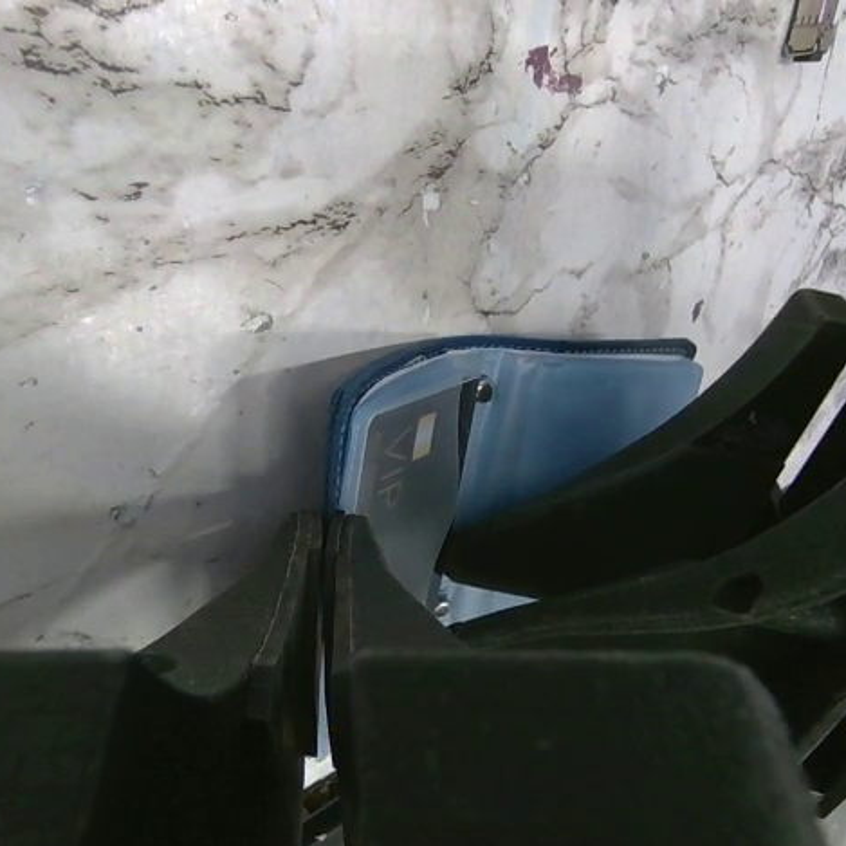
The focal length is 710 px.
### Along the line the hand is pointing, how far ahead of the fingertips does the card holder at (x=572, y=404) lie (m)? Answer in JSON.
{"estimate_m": 0.056}

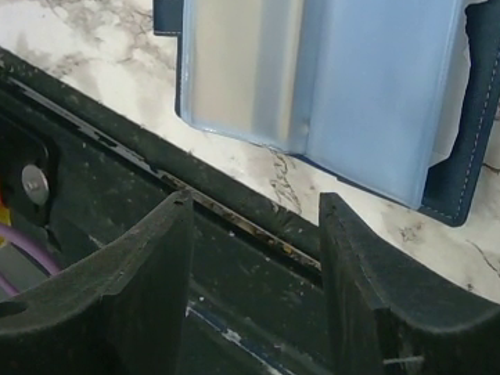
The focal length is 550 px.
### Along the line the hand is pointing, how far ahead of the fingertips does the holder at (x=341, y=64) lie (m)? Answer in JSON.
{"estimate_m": 0.080}

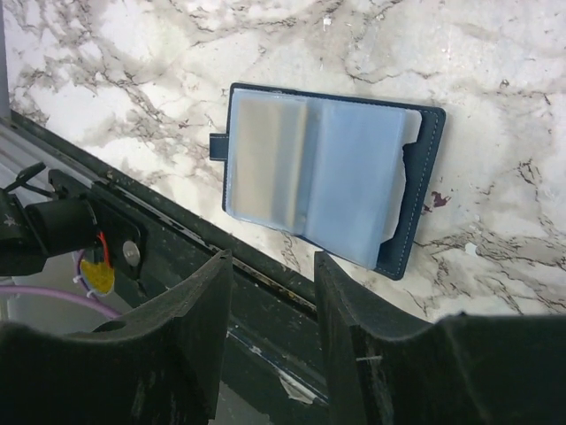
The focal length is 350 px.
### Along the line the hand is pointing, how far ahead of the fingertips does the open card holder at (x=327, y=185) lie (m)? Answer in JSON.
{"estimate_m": 0.078}

